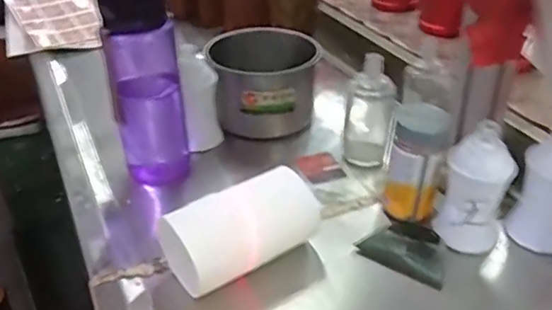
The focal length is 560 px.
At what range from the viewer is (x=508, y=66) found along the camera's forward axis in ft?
1.718

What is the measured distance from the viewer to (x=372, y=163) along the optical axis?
2.099 feet

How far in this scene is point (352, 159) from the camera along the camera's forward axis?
63.8 centimetres

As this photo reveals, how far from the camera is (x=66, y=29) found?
37.69 inches

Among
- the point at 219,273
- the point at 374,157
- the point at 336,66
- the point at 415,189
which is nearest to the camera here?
the point at 219,273

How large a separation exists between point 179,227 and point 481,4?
0.332 metres

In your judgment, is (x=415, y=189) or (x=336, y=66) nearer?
(x=415, y=189)

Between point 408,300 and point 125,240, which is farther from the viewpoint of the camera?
point 125,240

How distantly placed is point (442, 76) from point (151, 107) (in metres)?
0.322

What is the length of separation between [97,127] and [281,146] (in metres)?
0.589

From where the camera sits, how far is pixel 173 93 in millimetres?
576

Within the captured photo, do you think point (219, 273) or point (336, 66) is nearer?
point (219, 273)

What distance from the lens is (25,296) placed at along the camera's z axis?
1252 mm

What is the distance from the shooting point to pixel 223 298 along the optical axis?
49.7 centimetres

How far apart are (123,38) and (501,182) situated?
364 mm

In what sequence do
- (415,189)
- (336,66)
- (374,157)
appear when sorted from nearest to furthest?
(415,189)
(374,157)
(336,66)

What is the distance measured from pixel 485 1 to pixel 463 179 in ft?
0.524

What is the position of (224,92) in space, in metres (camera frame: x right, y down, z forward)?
(-0.061, -0.075, 0.670)

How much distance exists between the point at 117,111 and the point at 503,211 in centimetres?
40.0

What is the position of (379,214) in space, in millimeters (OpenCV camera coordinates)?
(105, 60, 573)

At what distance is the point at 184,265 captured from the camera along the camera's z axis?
1.540ft

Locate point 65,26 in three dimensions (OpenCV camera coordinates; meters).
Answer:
(-0.361, -0.220, 0.964)

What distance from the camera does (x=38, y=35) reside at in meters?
0.890
